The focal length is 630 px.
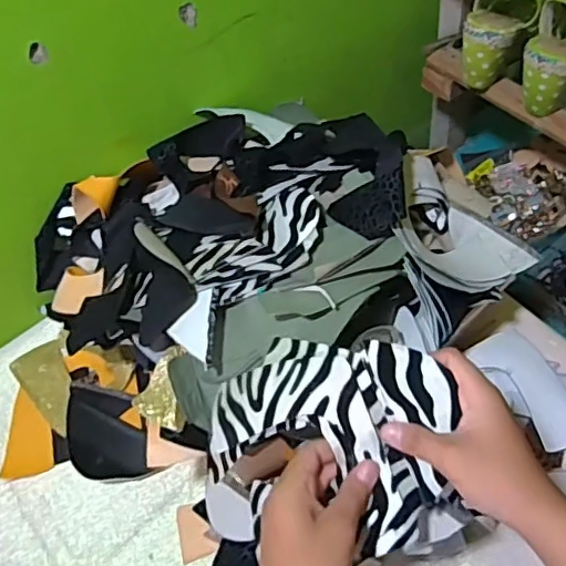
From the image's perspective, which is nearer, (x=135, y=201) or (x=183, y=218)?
(x=183, y=218)

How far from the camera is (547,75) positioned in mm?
647

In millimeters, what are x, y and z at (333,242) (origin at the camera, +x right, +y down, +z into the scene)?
(48, -40, 577)

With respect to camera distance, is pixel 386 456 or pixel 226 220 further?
pixel 226 220

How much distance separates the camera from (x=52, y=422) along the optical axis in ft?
2.315

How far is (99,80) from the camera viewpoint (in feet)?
2.018

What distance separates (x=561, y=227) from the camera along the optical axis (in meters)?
0.848

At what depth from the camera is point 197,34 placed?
0.644m

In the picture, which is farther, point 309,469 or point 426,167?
point 426,167

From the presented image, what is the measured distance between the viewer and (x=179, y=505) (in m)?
0.650

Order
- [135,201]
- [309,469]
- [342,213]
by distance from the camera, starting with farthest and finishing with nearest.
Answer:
[135,201] → [342,213] → [309,469]

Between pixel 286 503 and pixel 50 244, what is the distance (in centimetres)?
40.9

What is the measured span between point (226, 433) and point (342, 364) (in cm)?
10.5

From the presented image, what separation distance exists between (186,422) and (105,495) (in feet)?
0.530

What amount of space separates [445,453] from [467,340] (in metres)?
0.295

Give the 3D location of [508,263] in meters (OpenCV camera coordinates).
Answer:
(0.221, -0.021, 0.601)

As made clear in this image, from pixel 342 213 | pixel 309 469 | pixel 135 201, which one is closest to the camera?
pixel 309 469

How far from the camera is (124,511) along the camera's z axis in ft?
2.145

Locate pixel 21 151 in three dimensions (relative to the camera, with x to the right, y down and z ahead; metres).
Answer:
(-0.245, -0.128, 0.614)

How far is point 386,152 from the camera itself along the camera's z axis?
22.36 inches

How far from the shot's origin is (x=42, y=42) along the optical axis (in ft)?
1.837

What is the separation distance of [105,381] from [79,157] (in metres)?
0.235

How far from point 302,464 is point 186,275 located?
0.644 feet
